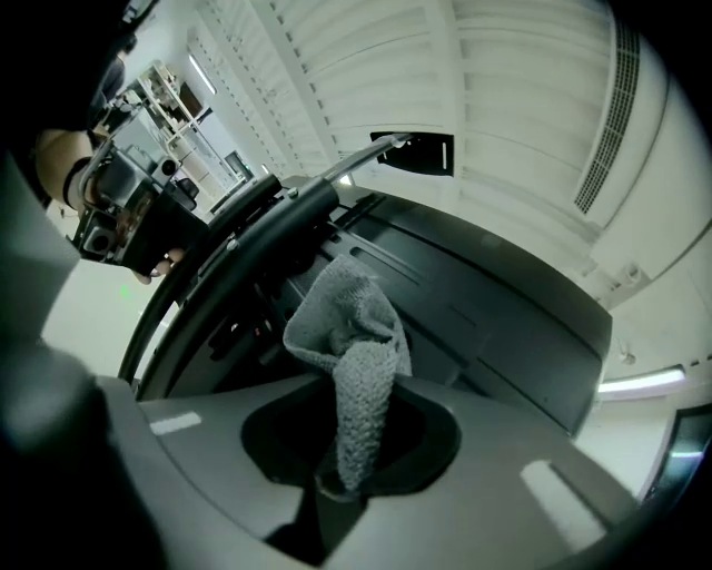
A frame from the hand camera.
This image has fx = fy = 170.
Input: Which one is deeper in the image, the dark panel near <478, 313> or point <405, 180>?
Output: Point <405, 180> is further.
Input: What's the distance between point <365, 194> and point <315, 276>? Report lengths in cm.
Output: Straight line: 34.5 cm.
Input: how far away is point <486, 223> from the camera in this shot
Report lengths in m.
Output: Roughly 1.330 m from the viewpoint.
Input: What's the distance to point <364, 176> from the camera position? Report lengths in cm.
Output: I'd estimate 213.5 cm.
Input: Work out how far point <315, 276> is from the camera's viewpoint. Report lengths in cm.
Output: 16.9 cm from the camera.
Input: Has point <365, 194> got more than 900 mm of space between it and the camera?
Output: No
